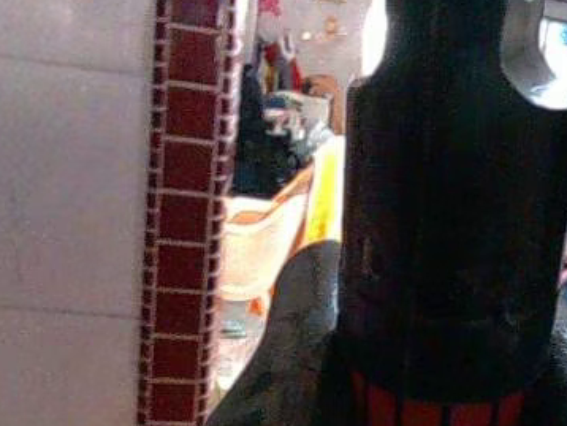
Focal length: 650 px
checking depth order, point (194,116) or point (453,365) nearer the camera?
point (453,365)
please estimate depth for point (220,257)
approximately 67.2 centimetres
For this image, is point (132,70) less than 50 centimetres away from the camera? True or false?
false
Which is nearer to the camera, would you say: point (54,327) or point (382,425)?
point (382,425)
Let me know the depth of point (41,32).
approximately 62.9 centimetres
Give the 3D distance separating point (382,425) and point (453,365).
approximately 1.1 centimetres
